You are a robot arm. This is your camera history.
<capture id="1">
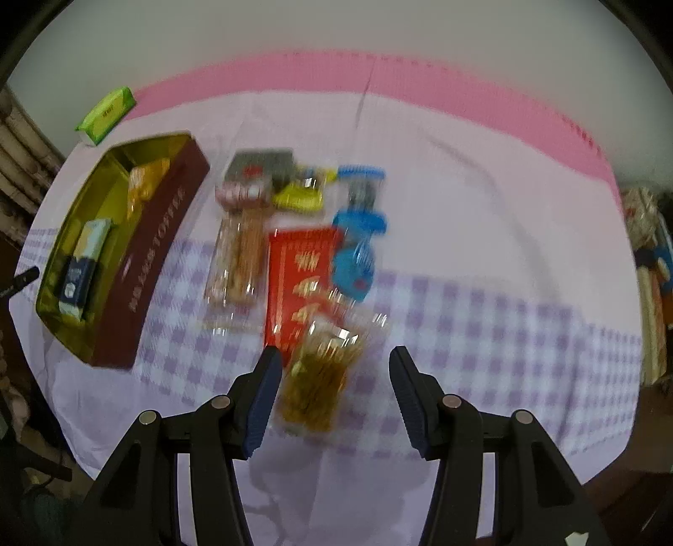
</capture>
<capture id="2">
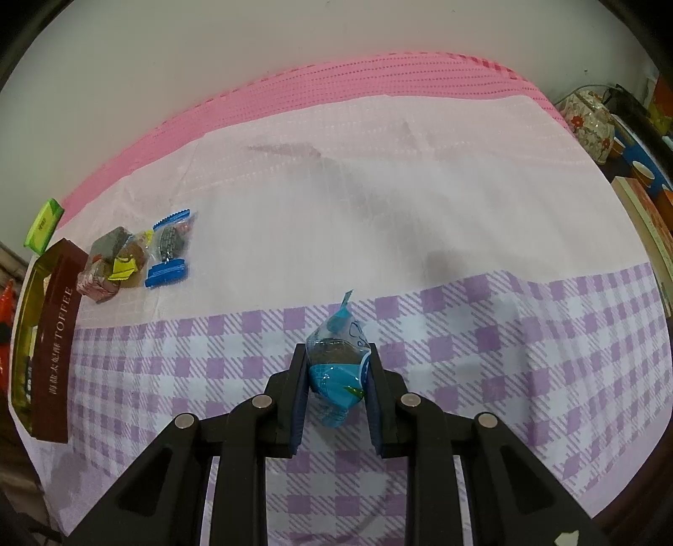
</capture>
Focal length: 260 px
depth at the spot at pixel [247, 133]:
9.3 inches.
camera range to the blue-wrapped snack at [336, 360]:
4.0 inches.
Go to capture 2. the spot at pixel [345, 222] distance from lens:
6.4 inches.
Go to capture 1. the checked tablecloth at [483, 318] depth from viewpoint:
7.2 inches.
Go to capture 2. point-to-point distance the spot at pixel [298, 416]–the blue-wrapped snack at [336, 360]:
1.1 inches.
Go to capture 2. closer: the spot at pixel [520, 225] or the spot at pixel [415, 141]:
The spot at pixel [520, 225].
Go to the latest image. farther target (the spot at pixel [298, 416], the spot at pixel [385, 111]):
The spot at pixel [385, 111].
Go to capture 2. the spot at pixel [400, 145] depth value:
7.4 inches.
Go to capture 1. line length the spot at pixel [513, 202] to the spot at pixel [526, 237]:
1.6 inches.
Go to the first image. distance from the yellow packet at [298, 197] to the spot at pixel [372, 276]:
3.5 inches.
